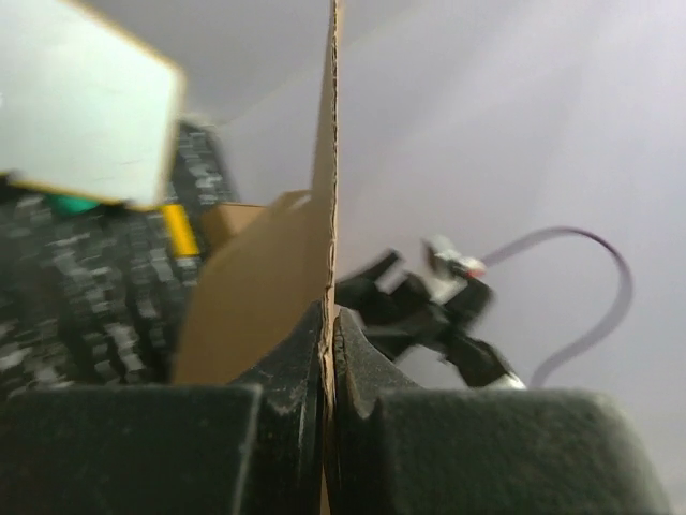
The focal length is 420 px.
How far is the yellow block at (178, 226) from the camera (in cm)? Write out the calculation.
True size ≈ 8.9 cm
Edges: (171, 204), (188, 256)
Size in pixels = √((188 - 171)² + (256 - 204)²) = 55 px
Distance = focal length · true size / size in pixels = 420 · 8.9 / 55 = 68.0 cm
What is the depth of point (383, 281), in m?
0.57
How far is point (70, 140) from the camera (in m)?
0.48
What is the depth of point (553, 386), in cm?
74.0
